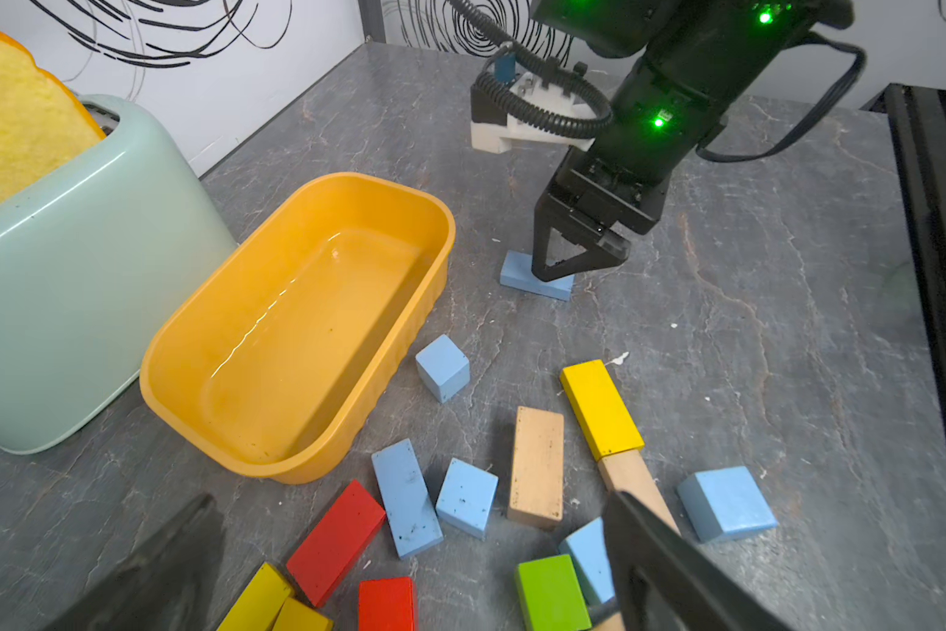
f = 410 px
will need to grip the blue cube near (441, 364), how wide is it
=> about 3.4cm
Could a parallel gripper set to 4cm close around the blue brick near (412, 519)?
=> yes
